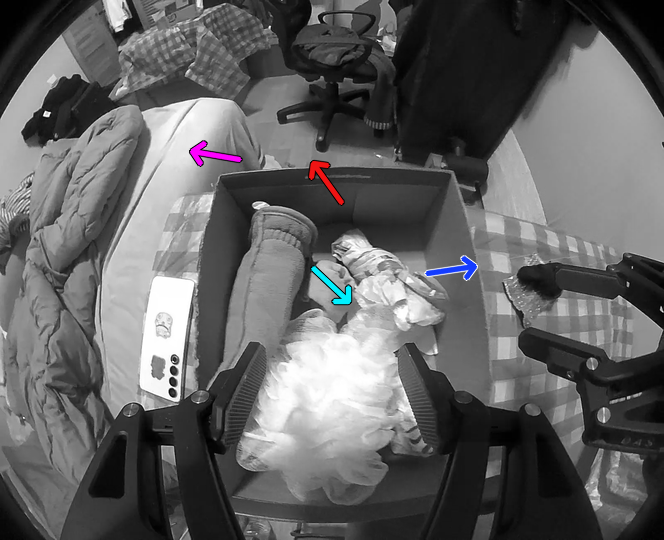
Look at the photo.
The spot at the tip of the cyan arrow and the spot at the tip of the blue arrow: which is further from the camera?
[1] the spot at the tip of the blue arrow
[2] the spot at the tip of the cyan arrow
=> [2] the spot at the tip of the cyan arrow
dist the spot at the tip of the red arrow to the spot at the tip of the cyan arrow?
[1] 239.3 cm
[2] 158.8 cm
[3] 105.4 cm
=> [3] 105.4 cm
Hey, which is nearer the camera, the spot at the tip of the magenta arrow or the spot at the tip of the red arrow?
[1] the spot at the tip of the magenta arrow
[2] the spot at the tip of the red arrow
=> [1] the spot at the tip of the magenta arrow
